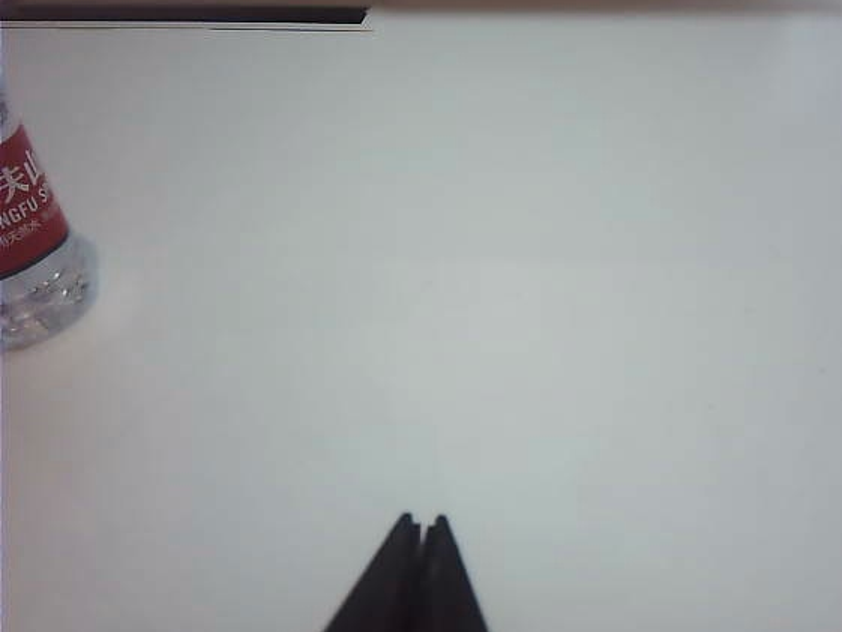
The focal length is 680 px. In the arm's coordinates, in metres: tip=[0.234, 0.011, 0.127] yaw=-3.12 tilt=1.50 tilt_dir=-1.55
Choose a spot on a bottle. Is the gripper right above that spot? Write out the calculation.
Bottle: pixel (45, 258)
Spot straight below the gripper: below the picture
Error right in the picture ≈ -0.161 m
Error up in the picture ≈ 0.155 m
Picture right, in the arm's axes = (cos(yaw), sin(yaw)) = (cos(-3.12), sin(-3.12)) = (-1.000, -0.022)
Picture up, in the arm's axes = (-sin(yaw), cos(yaw)) = (0.022, -1.000)
Move = error right · picture right + error up · picture up = -0.161 · (-1.000, -0.022) + 0.155 · (0.022, -1.000) = (0.164, -0.151) m
New position = tip + move = (0.234, 0.011) + (0.164, -0.151) = (0.398, -0.140) m
Distance to move = √(0.164² + (-0.151)²) = 0.223 m
Lined up (within 0.02 m)? 0.223 ≥ 0.02, so no
